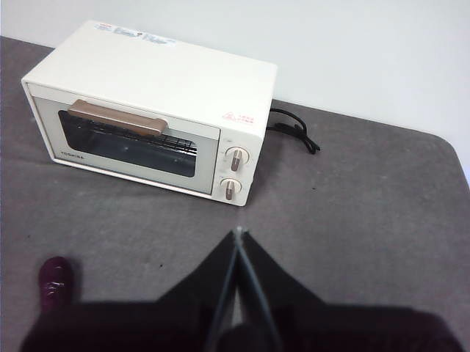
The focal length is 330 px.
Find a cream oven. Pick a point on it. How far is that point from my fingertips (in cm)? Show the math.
Where the fingertips would meet: at (240, 238), depth ~ 13.4 cm
Cream oven: at (145, 108), depth ~ 47.9 cm
Ahead = object depth - fingertip depth = 47.9 - 13.4 = 34.5 cm
Right of the fingertips ~ -13.7 cm
Down from the fingertips ~ -12.3 cm
Distance = sqrt(ahead**2 + right**2 + down**2) = sqrt(34.5**2 + (-13.7)**2 + (-12.3)**2) = 39.1 cm
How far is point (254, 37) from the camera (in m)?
0.798
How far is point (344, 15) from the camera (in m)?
0.741
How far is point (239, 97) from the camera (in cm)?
53.2
